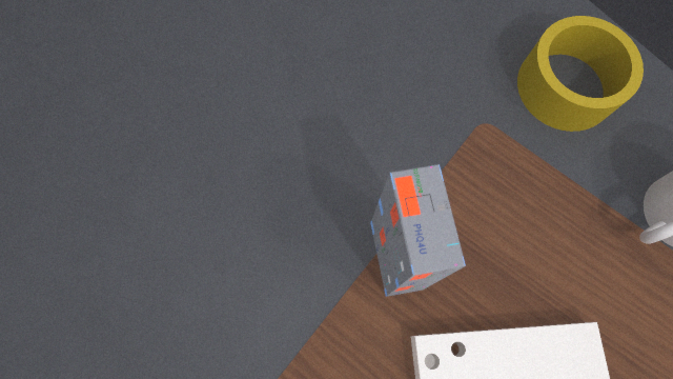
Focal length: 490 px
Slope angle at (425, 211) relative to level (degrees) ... 0 degrees
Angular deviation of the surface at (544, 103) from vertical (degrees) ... 0 degrees
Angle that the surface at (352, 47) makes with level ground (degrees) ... 0 degrees
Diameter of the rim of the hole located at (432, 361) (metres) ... 0.012 m
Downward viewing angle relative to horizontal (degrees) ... 72 degrees
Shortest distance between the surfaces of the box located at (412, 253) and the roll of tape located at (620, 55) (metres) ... 0.166 m
